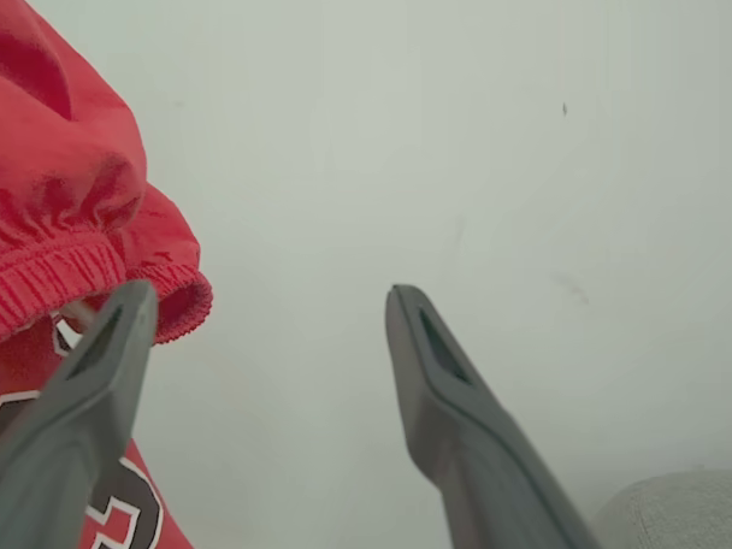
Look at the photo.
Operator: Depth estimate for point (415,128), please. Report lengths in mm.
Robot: Around 551 mm.
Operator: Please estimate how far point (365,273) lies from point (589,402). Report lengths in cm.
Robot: Just about 25.2 cm.
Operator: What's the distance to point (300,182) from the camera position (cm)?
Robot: Roughly 57.7 cm from the viewpoint.
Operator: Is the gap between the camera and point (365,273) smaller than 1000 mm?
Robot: Yes.
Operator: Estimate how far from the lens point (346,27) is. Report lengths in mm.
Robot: Around 532 mm.
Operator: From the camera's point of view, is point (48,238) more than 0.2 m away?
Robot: No.
